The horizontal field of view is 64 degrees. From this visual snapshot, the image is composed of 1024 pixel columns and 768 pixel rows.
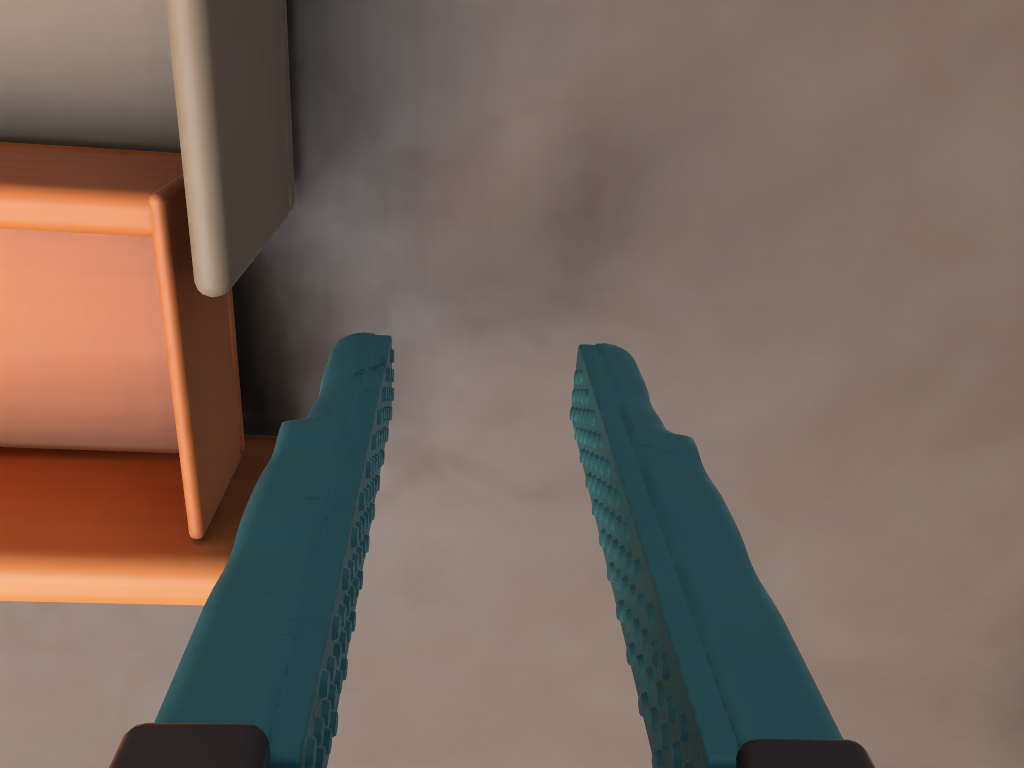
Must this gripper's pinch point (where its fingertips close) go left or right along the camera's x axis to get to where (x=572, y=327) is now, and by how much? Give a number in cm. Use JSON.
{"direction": "right", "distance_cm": 2.1}

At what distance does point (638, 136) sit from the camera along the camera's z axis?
0.614 feet

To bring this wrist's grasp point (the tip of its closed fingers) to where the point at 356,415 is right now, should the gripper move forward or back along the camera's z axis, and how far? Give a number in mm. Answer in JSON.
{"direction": "back", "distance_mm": 37}

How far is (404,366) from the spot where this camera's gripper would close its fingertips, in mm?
47

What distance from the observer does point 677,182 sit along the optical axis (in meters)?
0.192

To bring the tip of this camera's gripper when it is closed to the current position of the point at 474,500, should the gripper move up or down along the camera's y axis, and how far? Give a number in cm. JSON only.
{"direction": "down", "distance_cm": 3.4}

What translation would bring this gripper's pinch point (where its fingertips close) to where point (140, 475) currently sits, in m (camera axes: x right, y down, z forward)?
(-0.079, 0.022, 0.018)

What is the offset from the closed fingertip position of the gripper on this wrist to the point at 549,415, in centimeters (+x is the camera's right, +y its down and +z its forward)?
(1.6, 1.0, 5.0)

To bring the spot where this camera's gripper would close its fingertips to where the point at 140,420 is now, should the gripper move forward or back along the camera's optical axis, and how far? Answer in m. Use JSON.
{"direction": "forward", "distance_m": 0.019}

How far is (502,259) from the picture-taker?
19.8 cm

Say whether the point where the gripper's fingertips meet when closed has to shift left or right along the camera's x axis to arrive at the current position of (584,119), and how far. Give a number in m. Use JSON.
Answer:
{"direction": "right", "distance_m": 0.022}

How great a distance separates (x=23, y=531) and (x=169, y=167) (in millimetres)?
79

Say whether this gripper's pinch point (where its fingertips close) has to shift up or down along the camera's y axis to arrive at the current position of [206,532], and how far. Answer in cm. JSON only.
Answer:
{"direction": "down", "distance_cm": 3.2}

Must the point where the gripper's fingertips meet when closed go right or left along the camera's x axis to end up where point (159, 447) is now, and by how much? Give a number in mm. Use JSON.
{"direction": "left", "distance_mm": 77}

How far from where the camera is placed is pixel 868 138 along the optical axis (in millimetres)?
190

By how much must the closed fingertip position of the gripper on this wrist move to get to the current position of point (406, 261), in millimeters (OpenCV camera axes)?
(-20, -28, 29)

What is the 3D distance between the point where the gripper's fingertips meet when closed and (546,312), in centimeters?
4.3

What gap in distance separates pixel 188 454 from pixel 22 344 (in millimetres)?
55

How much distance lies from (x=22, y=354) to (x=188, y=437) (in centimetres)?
5.5

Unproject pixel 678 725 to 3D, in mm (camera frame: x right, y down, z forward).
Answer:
(17, 35, 84)
